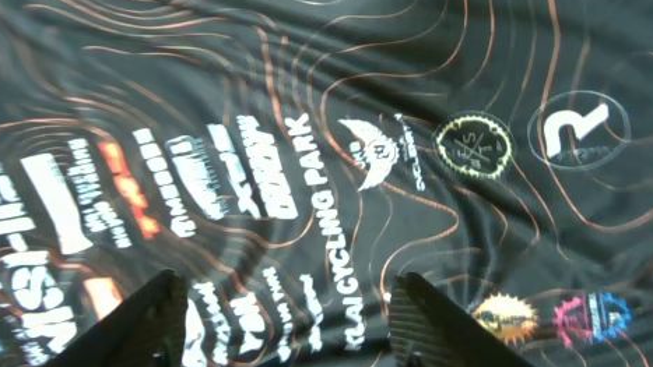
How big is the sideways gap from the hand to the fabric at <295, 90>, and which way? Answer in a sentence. That's 0.4 centimeters right.
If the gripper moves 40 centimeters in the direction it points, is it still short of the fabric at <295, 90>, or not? no
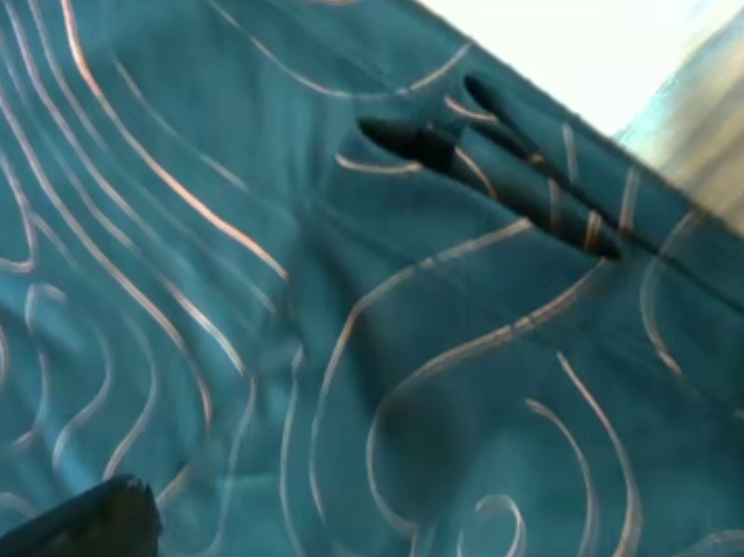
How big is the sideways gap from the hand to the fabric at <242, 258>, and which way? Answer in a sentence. That's 5.9 centimeters left.
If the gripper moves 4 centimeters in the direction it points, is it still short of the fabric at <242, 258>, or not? yes
